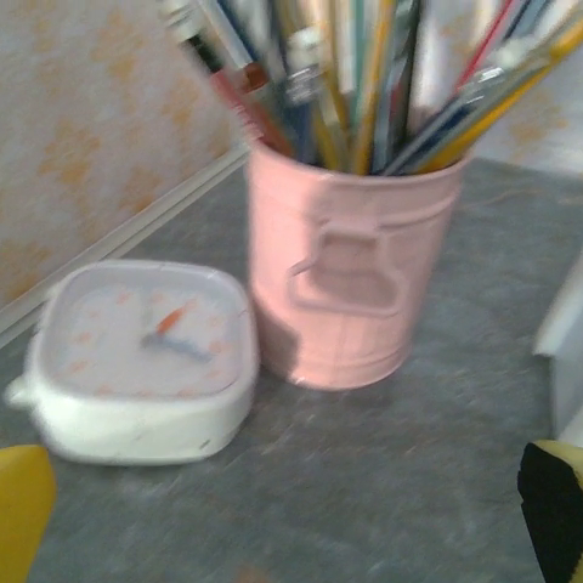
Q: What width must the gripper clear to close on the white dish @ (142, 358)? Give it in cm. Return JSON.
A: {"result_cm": 9.0}
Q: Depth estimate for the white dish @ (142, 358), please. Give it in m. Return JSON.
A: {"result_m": 0.200}
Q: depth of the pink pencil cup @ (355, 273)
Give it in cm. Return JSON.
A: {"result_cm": 19.3}
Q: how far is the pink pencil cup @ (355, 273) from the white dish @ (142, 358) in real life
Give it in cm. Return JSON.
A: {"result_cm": 9.5}
